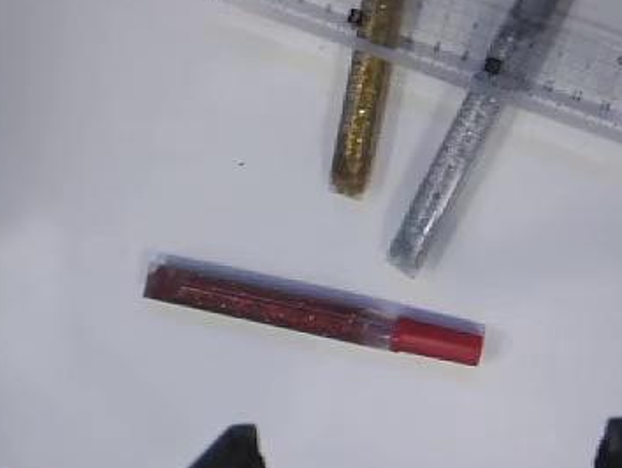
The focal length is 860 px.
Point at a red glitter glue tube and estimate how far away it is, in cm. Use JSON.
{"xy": [250, 298], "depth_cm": 32.3}
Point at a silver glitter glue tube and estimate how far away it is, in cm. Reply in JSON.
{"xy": [508, 55], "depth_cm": 29.8}
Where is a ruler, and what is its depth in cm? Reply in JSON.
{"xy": [614, 85], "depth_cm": 30.0}
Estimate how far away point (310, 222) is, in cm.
32.7
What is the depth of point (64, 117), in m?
0.336
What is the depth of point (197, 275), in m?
0.329
